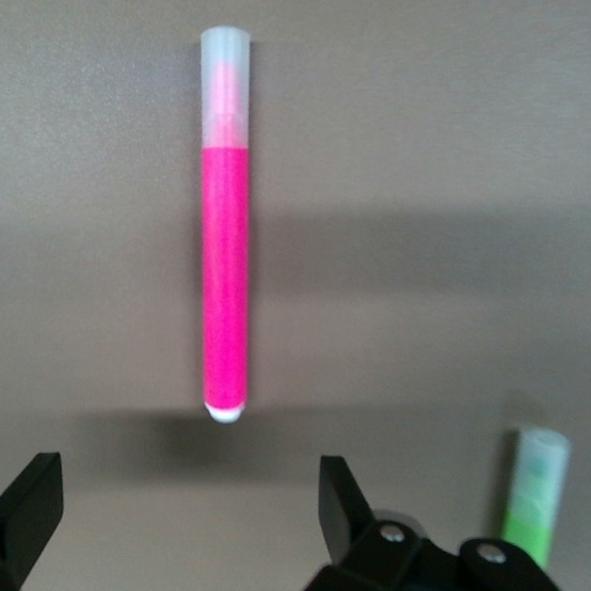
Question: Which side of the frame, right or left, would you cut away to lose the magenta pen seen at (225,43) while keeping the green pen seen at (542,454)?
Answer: left

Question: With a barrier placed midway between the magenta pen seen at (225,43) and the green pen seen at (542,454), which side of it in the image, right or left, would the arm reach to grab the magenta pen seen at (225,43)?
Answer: left

